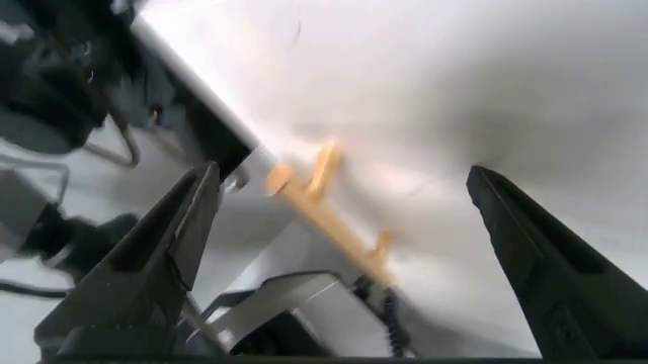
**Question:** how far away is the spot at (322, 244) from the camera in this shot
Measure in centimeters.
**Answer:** 95.2

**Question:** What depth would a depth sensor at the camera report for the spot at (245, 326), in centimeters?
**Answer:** 70.0

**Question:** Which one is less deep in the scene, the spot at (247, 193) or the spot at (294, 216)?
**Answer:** spot at (247, 193)

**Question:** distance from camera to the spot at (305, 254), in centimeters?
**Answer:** 97.6

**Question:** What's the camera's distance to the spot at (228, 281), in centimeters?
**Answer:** 103.1

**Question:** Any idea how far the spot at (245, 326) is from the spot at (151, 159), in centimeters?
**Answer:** 40.5

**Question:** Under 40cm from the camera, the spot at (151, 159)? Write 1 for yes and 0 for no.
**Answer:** 0

